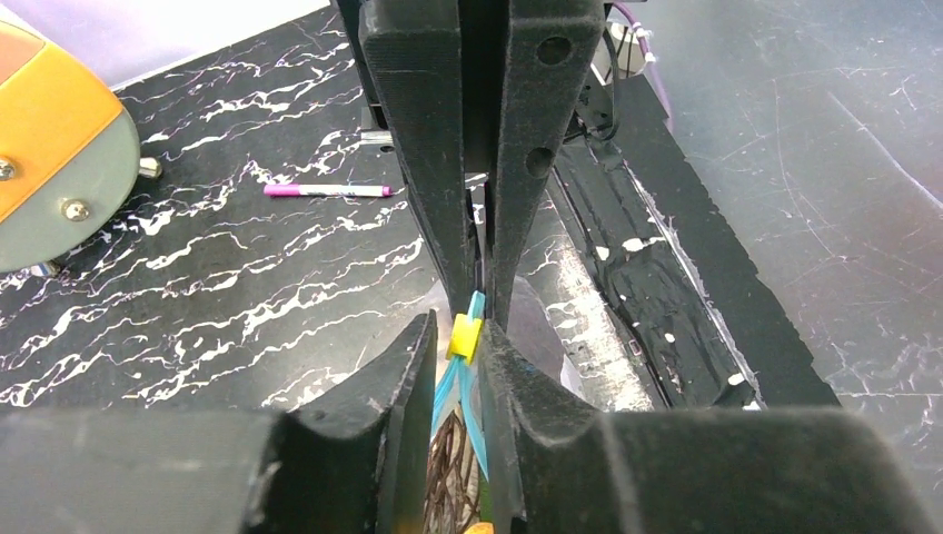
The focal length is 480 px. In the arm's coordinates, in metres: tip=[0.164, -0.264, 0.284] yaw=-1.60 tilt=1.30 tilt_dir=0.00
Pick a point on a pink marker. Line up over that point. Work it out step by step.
Pink marker: pixel (276, 189)
Spot straight below the gripper: (503, 429)
Offset right in the image: about -0.238 m
Offset up in the image: about 0.250 m
Image right, in the arm's axes = (cos(yaw), sin(yaw)) = (cos(-1.60), sin(-1.60)) = (-0.029, -1.000)
Image up, in the arm's axes = (-sin(yaw), cos(yaw)) = (1.000, -0.029)
Move = offset right * image right + offset up * image up = -0.238 * (-0.029, -1.000) + 0.250 * (1.000, -0.029) = (0.257, 0.231) m
Target = tip + move = (0.164, -0.264) + (0.257, 0.231) = (0.421, -0.033) m
Distance to move = sqrt(0.257^2 + 0.231^2) = 0.346 m
Already lined up (within 0.02 m)? 0.346 >= 0.02, so no
